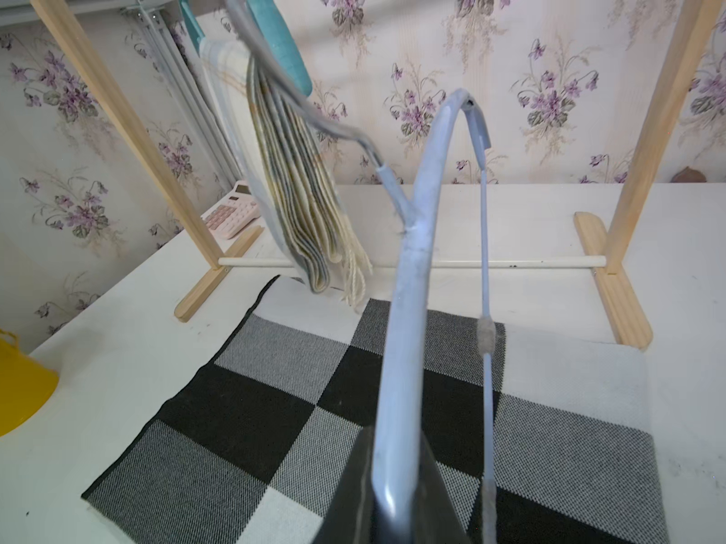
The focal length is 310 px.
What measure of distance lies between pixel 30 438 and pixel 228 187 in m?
0.616

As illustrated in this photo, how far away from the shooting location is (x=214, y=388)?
37.0 cm

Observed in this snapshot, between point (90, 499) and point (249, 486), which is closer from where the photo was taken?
point (249, 486)

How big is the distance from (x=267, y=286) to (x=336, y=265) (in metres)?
0.139

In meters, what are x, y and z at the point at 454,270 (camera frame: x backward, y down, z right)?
(-0.423, -0.002, 0.131)

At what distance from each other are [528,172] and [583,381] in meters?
0.406

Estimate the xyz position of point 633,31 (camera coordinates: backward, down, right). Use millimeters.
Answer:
(-396, -314, 377)

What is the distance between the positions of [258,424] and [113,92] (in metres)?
0.409

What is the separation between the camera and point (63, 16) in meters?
0.349

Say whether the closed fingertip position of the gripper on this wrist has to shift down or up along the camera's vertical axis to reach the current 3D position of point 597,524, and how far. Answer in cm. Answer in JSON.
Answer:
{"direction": "down", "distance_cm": 11.5}

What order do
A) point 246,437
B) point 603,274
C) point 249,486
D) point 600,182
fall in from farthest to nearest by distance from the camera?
point 600,182, point 603,274, point 246,437, point 249,486

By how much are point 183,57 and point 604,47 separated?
826mm

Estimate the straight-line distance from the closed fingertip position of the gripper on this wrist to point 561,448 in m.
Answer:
0.228

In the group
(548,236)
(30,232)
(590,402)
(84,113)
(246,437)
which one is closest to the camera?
(590,402)

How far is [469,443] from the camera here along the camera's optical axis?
0.259 meters

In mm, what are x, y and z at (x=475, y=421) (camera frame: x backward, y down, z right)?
(-270, 126, 103)

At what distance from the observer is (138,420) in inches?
14.95

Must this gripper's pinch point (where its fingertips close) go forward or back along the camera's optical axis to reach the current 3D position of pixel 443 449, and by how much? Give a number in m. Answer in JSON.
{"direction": "forward", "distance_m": 0.166}

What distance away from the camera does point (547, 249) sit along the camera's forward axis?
409 millimetres

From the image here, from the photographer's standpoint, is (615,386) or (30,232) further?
(30,232)

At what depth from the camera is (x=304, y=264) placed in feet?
1.128

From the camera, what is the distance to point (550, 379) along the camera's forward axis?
0.921ft

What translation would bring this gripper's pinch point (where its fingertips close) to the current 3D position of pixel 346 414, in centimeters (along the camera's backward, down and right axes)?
(-21.1, 8.2, -2.3)

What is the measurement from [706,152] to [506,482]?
569mm

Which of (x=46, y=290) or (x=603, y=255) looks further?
(x=46, y=290)

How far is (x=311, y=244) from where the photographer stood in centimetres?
33.3

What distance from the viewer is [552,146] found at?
0.514 metres
